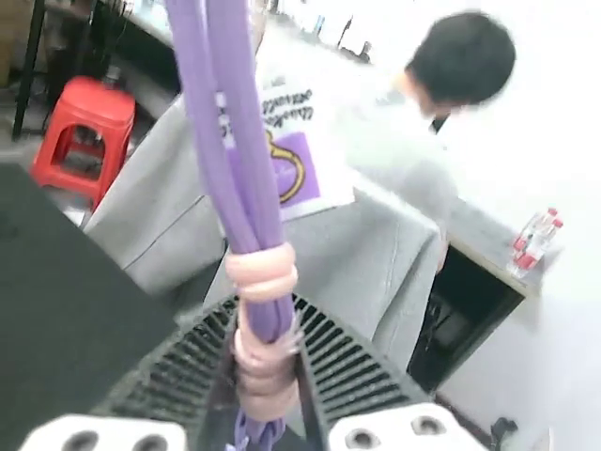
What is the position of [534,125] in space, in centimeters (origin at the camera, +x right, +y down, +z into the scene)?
(103.9, -40.8, 185.5)

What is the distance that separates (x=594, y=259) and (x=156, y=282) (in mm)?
1759

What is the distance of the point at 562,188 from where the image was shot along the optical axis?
1819 millimetres

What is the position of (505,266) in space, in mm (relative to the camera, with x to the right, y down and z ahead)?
(782, 173, 1589)

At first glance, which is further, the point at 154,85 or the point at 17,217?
the point at 154,85

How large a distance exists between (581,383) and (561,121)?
43.21 inches

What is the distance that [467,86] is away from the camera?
0.805 metres

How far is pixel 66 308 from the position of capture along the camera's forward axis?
18.48 inches

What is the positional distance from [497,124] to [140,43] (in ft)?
5.948

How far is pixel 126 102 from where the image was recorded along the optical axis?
72.63 inches

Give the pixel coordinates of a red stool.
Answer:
(85, 123)

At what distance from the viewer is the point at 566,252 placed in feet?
5.818

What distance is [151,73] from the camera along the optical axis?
7.498ft

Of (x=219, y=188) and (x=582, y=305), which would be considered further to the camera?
(x=582, y=305)

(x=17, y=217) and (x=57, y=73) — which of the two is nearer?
(x=17, y=217)

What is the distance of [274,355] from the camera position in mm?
103

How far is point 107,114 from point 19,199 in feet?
4.117

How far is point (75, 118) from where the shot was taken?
165.6 cm
